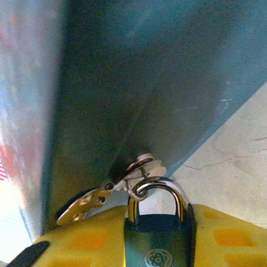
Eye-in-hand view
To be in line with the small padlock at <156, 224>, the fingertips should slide 1 millimeter to the left.
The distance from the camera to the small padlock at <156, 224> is 81 millimeters.
